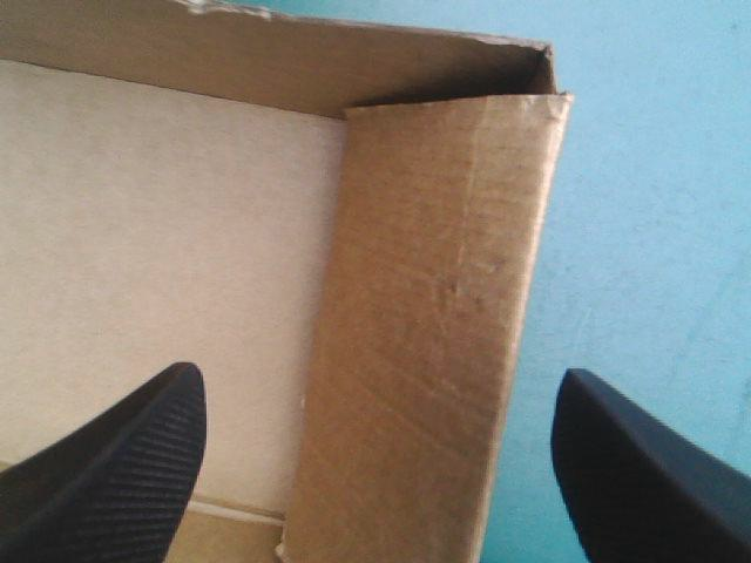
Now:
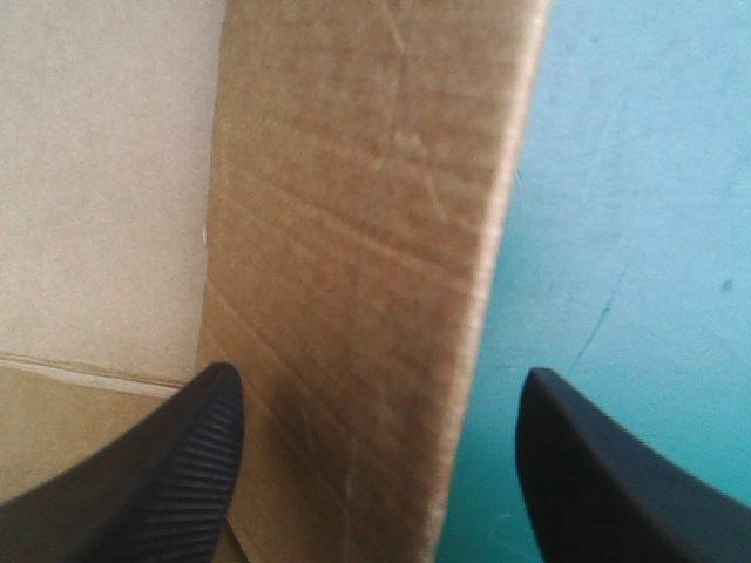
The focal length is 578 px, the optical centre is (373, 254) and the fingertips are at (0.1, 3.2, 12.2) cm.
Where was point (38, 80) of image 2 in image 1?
[178, 285]
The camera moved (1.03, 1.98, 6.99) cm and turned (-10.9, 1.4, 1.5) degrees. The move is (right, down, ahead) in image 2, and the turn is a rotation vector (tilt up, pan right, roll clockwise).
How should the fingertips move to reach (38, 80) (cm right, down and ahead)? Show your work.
In image 1: (178, 285)
Lens distortion: small
With the camera's turn undone = (178, 285) rotated by (10.9, -1.4, -1.5) degrees = (160, 180)
Disparity in x = 160 - 38 = 122 px
Pixels from centre = 160 - 373 = -213 px
Depth = (focal length · move right - pixels from centre · move ahead) / disparity = (578 · 1.03 - (-213) · 6.99) / 122 = (595.34 - (-1488.87)) / 122 = 2084.21 / 122 = 17.1 cm
Right of the camera = (x - centre x) · depth / focal length = (38 - 373) · 17.1 / 578 = -9.9 cm
Down from the camera = (y - centre y) · depth / focal length = (80 - 254) · 17.1 / 578 = -5.1 cm
Offset = (right, down, depth) - fingertips = (-9.9, -5.1, 17.1) - (0.1, 3.2, 12.2) = (-10.0, -8.3, 4.9) cm
If I closed now, would that point be between the fingertips? no
